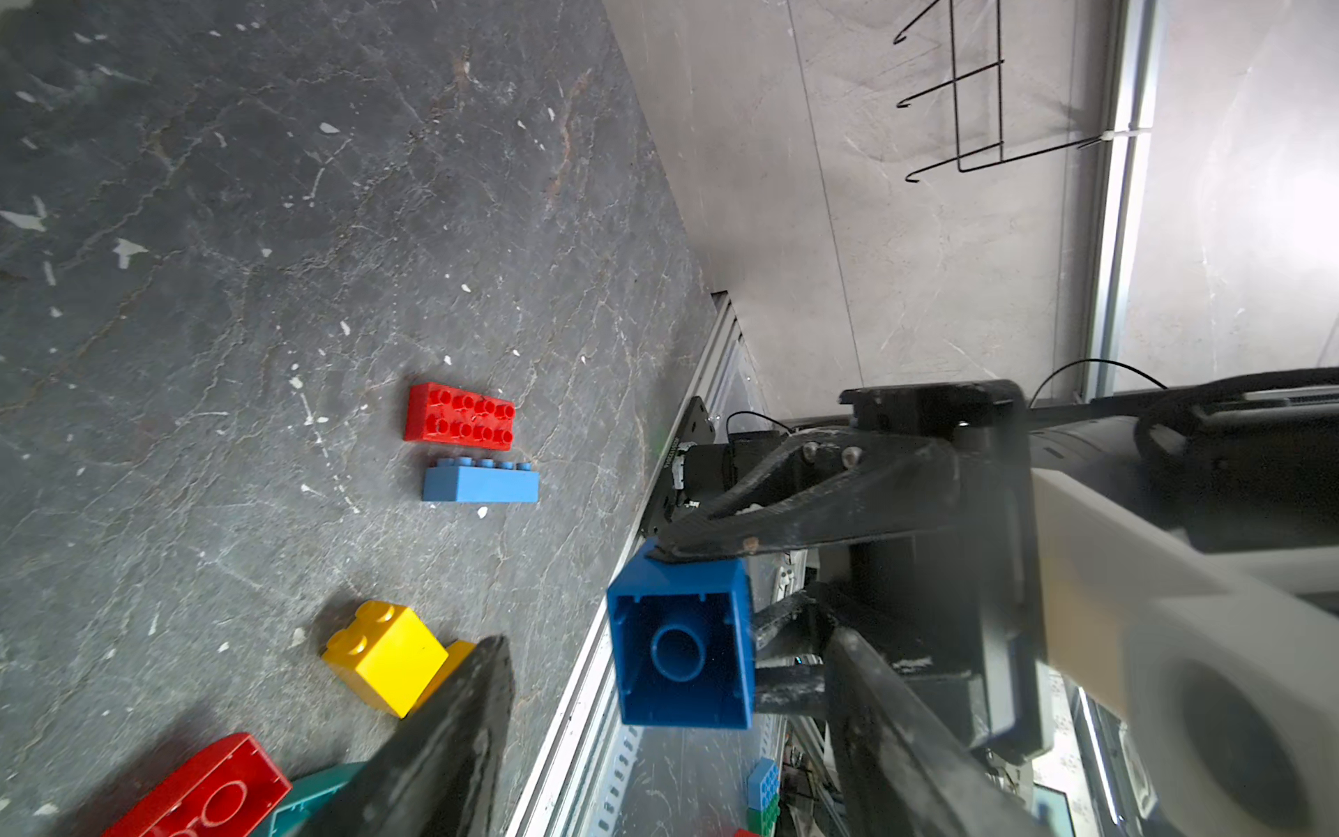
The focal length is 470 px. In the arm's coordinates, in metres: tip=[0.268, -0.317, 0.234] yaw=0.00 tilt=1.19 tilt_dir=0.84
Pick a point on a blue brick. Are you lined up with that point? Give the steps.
Blue brick: at (681, 608)
Spot straight below the gripper: (232, 605)
Offset right in the image ≈ 0.021 m
Offset up in the image ≈ 0.008 m
Image right, in the arm's axes = (cos(yaw), sin(yaw)) = (cos(0.00), sin(0.00)) = (1.000, 0.000)
Image up, in the arm's axes = (-sin(yaw), cos(yaw)) = (0.000, 1.000)
Move = offset right × image right + offset up × image up = 0.021 × (1.000, 0.000) + 0.008 × (0.000, 1.000) = (0.021, 0.008) m
New position = tip + move = (0.268, -0.317) + (0.021, 0.008) = (0.289, -0.309) m
Distance to move = √(0.021² + 0.008²) = 0.022 m
Lined up (within 0.02 m)? 0.022 ≥ 0.02, so no
